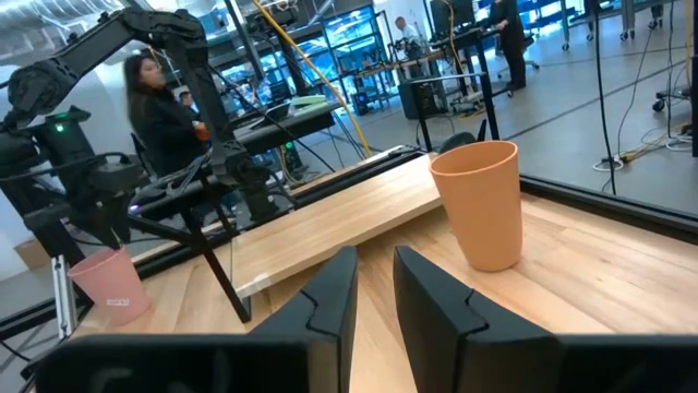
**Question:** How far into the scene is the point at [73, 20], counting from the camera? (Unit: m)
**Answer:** 3.689

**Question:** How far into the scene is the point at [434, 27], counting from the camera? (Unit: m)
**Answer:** 4.260

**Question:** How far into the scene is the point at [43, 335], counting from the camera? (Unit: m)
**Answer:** 0.593

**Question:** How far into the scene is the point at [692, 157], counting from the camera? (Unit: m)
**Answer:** 2.060

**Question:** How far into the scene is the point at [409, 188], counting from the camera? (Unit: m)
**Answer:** 0.546

